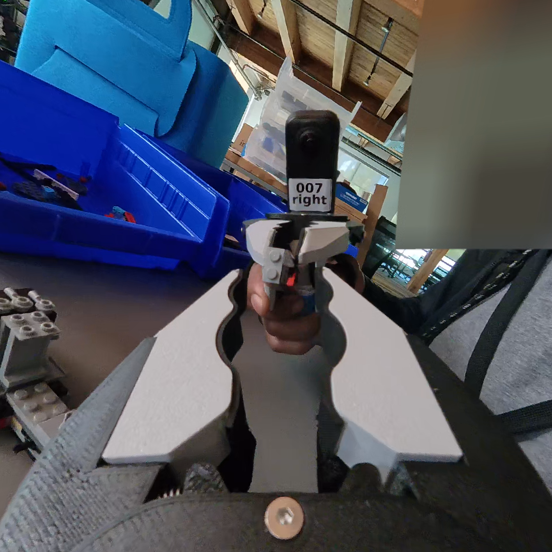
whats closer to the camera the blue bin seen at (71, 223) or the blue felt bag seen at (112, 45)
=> the blue bin
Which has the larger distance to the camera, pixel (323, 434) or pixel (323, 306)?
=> pixel (323, 434)
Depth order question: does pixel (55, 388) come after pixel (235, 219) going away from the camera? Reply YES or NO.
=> NO
